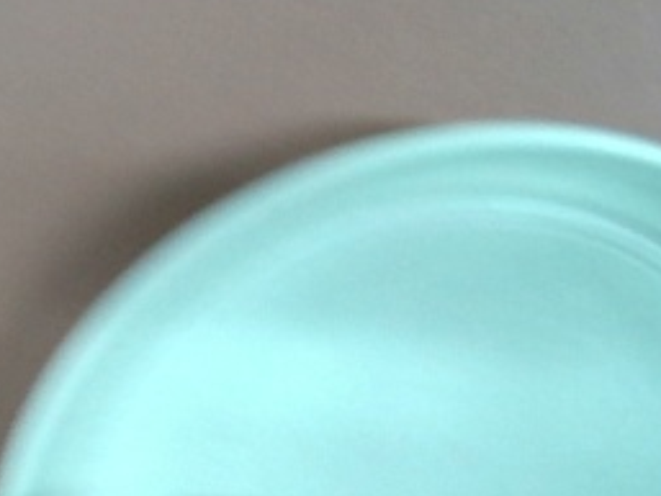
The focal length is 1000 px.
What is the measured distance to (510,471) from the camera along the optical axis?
221mm

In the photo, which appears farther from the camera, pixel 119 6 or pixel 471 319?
pixel 471 319

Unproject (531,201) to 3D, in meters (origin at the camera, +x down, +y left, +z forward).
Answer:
(-0.009, -0.039, 0.200)

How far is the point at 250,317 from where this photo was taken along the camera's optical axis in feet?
0.655

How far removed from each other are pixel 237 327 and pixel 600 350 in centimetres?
7.8

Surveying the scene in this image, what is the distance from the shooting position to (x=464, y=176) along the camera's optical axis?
19.4cm

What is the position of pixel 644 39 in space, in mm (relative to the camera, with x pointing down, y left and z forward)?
(-41, -62, 209)

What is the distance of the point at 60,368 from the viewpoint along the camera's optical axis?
176mm

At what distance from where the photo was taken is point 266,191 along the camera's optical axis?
17.5 cm

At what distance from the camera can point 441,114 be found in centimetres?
20.5

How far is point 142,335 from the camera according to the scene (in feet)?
0.621

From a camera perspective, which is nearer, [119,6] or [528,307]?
[119,6]

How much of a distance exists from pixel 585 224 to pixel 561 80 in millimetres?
29

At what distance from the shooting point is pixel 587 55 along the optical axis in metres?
0.207

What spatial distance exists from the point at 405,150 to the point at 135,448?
0.269ft

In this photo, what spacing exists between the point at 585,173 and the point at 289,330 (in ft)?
0.212

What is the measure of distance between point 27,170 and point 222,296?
0.046 m

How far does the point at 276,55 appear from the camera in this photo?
0.645 feet

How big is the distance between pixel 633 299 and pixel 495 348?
30mm

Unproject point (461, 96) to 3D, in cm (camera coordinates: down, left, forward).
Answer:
(-3.0, -2.6, 20.5)
